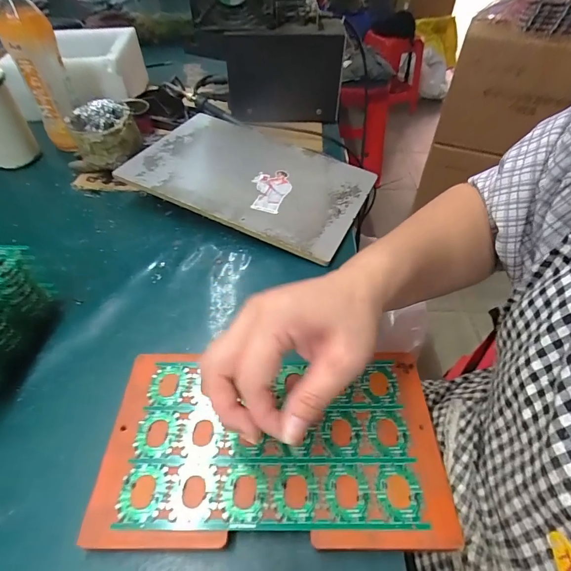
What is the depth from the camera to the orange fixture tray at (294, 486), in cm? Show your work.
Opposite edges: (76, 542), (463, 542)
Physical span parallel to the image plane ≈ 29.2 cm
Span in the image = 463 − 76 = 387 px
Focal length ≈ 370 px
Distance from the camera = focal length × physical span / span in the image = 370 × 29.2 / 387 = 27.9 cm
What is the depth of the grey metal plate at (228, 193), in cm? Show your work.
Opposite edges: (146, 147), (348, 230)
Physical span parallel to the image plane ≈ 29.9 cm
Span in the image = √((348 − 146)² + (230 − 147)²) = 218 px
Distance from the camera = focal length × physical span / span in the image = 370 × 29.9 / 218 = 50.7 cm
